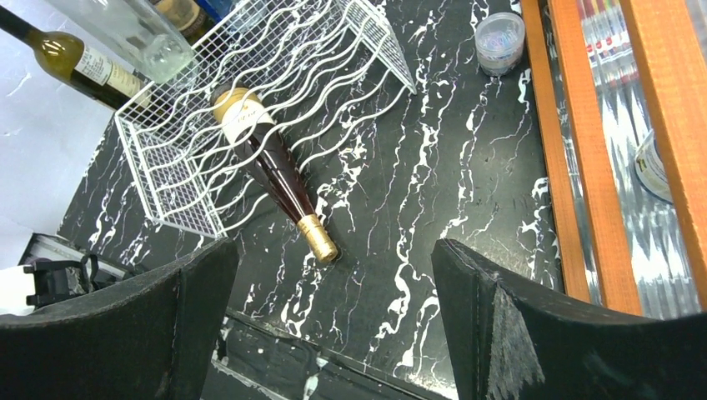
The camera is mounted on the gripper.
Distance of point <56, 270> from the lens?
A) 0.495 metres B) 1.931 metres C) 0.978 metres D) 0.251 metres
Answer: A) 0.495 metres
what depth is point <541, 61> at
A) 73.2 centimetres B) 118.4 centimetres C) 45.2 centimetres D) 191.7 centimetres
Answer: C) 45.2 centimetres
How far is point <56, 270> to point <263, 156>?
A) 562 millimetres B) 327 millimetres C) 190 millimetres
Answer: B) 327 millimetres
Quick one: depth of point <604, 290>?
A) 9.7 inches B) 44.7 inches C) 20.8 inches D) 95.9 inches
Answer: A) 9.7 inches
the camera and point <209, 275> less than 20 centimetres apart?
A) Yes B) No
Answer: A) Yes
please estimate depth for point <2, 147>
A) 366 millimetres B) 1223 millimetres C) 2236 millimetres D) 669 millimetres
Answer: D) 669 millimetres
